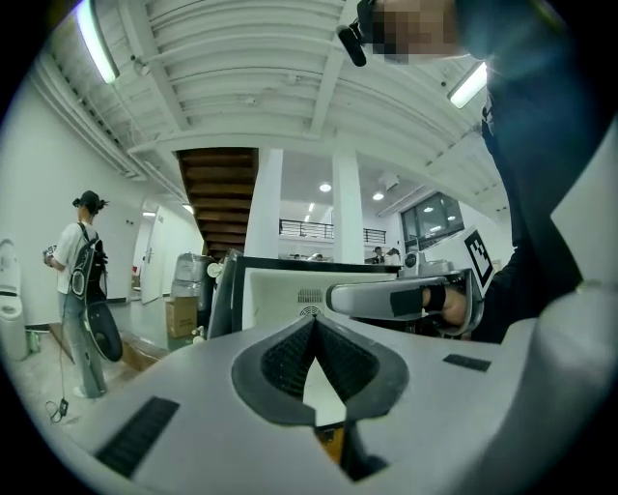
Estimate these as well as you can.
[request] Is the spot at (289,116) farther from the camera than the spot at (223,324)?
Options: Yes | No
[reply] Yes
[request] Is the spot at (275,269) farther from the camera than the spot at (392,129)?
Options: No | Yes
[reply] No
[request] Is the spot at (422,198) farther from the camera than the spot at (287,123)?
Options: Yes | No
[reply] Yes
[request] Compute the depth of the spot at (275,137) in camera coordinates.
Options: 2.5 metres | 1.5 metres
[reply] 1.5 metres
